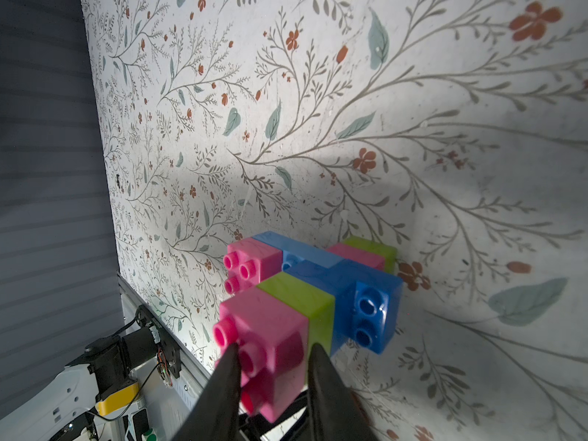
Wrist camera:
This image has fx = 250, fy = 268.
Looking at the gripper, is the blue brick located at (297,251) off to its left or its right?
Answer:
Right
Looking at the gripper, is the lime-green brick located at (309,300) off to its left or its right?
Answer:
Right
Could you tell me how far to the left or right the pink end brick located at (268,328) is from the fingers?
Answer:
Left by 0.4cm
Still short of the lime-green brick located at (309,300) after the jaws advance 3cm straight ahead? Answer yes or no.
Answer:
No
